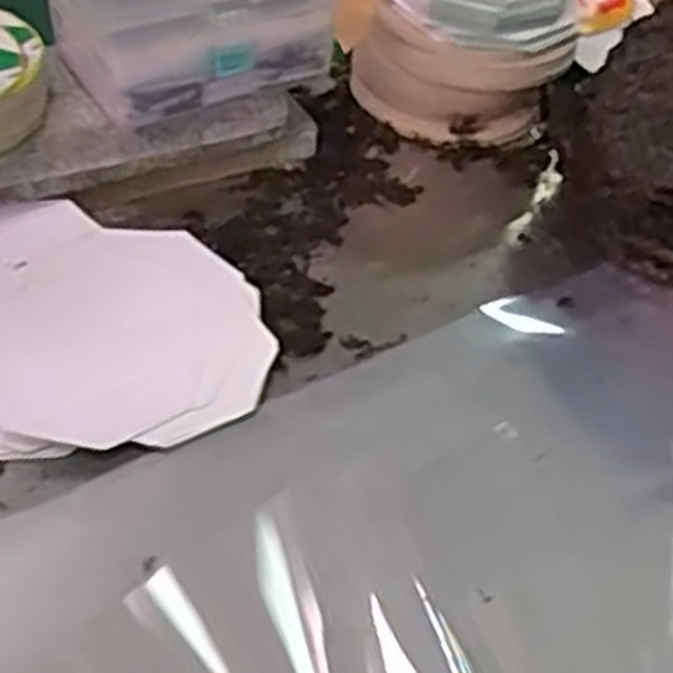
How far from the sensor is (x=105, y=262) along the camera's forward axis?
0.707 meters

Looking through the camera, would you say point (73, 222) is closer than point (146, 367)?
No

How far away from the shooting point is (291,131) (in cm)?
80.9

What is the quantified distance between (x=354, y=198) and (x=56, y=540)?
35.1cm

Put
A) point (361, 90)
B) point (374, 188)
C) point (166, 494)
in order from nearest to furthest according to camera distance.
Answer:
point (166, 494), point (374, 188), point (361, 90)

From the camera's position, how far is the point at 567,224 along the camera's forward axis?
773mm

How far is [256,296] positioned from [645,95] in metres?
0.278

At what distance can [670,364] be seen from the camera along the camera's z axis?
2.345ft

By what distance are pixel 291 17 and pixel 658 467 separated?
1.218ft

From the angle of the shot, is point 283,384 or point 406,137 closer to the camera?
point 283,384

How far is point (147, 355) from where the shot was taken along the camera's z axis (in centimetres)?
64.4

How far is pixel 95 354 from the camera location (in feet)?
2.111

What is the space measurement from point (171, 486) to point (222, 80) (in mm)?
281

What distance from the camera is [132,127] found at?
2.333ft

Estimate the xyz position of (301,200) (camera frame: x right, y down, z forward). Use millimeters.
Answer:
(-26, -101, 789)

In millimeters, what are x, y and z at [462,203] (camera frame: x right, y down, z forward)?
(95, -101, 814)

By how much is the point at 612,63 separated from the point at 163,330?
1.120ft

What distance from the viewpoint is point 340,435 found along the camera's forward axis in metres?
0.630

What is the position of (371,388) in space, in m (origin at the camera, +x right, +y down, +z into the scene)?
(0.021, 0.031, 0.666)

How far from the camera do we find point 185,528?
0.578 metres

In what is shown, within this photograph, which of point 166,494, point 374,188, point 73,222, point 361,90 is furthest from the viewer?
point 361,90

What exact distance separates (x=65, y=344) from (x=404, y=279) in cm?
23.7
